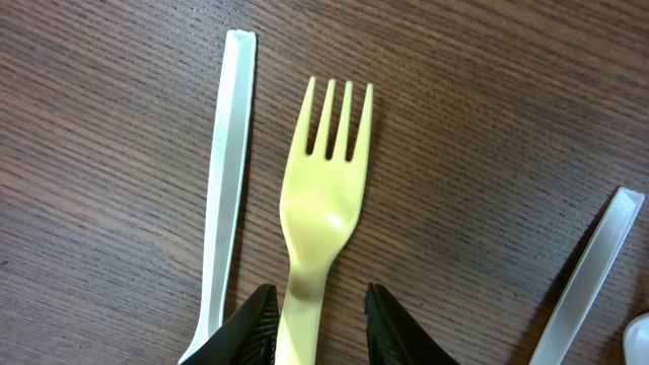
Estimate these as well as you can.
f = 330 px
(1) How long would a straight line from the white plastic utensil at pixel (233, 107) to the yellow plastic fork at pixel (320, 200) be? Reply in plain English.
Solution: The direct distance between the white plastic utensil at pixel (233, 107) and the yellow plastic fork at pixel (320, 200) works out to 4 cm.
